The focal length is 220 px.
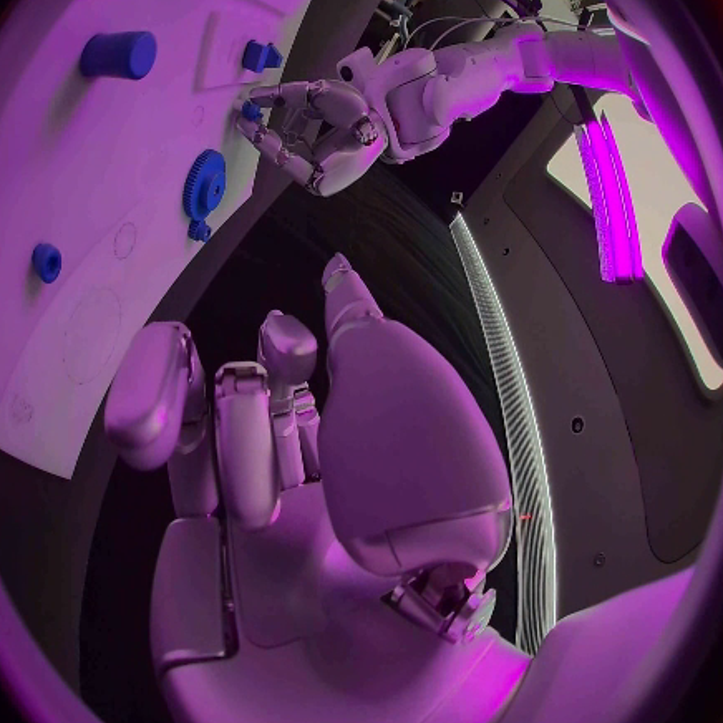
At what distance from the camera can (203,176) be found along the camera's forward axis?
125 mm

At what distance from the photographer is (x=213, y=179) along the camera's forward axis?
13.3cm

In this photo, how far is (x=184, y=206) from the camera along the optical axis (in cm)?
12.8

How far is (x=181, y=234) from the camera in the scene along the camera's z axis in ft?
0.464

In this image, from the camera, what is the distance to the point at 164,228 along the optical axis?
4.63 inches

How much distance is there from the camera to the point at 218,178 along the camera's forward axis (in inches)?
5.50
